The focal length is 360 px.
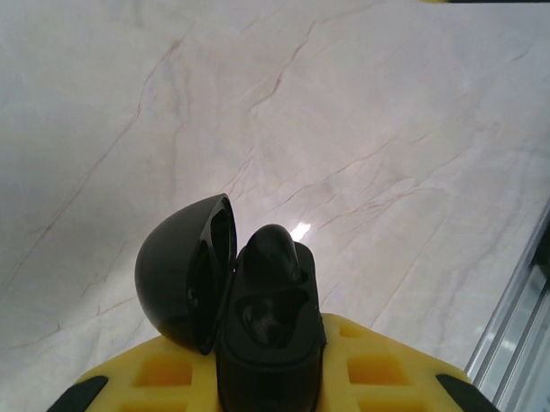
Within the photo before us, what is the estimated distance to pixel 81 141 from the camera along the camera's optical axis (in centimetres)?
14.0

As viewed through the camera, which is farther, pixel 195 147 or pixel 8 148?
pixel 195 147

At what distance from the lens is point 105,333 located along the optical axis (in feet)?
0.468

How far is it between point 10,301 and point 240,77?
136 mm

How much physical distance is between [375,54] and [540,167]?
205 mm

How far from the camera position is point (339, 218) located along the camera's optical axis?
0.203 m

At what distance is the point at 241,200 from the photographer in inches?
6.83

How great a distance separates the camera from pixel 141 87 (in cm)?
15.2

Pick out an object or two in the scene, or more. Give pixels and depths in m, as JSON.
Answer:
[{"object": "black case", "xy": [268, 348], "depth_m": 0.064}, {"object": "open case", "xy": [255, 298], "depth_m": 0.075}]

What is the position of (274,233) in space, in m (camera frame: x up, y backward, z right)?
(-0.007, -0.090, 0.000)

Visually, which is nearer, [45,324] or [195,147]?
[45,324]

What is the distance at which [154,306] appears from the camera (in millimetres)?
62

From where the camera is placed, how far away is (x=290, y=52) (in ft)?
0.623

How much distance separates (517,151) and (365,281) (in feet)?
0.632

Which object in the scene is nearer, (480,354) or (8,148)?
(8,148)

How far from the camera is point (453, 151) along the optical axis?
25.5cm

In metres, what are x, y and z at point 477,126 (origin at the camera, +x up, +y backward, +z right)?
(0.060, -0.270, 0.154)

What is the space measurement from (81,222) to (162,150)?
4.5 centimetres
